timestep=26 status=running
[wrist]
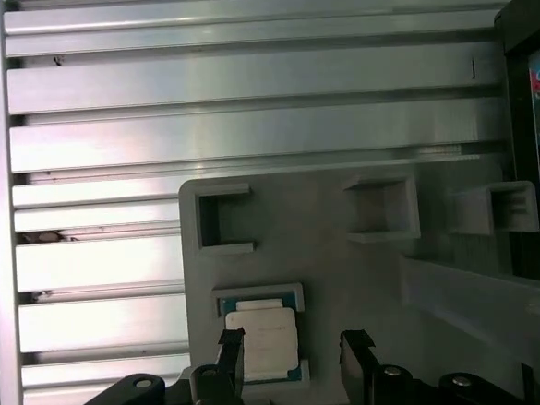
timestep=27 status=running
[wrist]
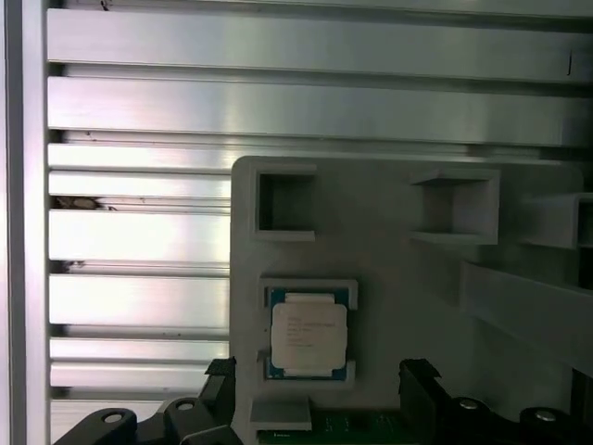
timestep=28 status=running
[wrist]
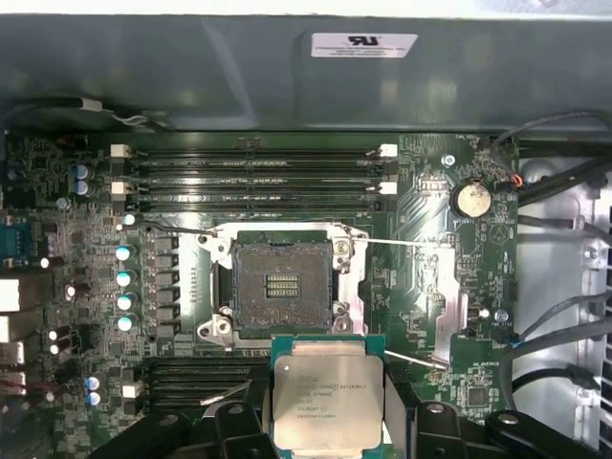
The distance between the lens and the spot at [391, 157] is 21 cm.
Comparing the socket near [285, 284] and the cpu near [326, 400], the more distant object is the socket.
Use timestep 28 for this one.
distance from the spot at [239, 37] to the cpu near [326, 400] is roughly 13 cm
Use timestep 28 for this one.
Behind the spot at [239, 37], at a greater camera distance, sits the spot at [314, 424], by 3 cm.
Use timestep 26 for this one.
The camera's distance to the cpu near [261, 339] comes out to 22 cm.
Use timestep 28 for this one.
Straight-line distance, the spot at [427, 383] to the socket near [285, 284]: 11 cm.
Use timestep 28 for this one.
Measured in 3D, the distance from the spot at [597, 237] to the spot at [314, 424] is 22 cm.
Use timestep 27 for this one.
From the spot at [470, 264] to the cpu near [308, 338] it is 11 cm.
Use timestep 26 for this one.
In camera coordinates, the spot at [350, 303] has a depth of 24 cm.
